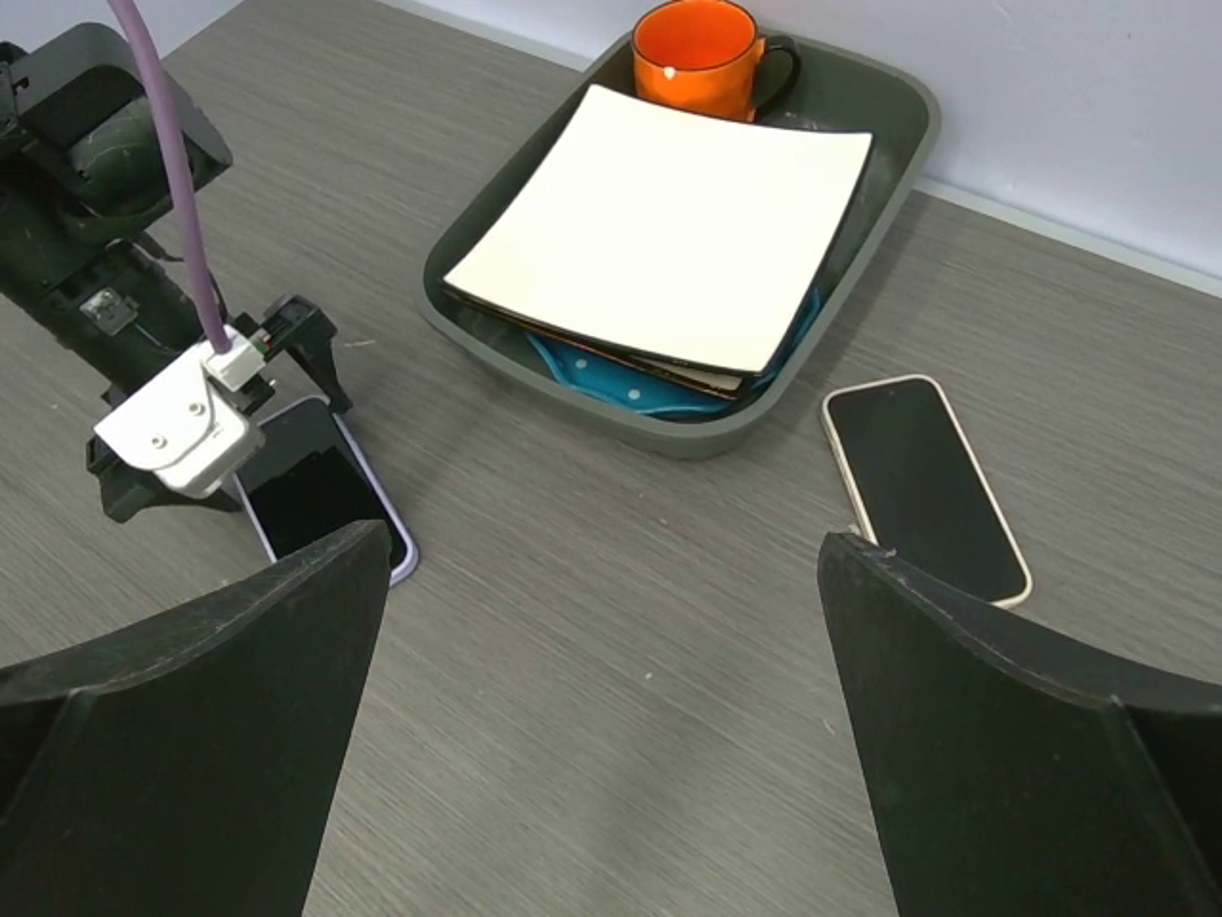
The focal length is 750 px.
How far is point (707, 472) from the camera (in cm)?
45.6
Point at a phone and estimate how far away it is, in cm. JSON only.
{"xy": [308, 486], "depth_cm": 46.5}
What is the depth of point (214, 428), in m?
0.31
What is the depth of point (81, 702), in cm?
6.5
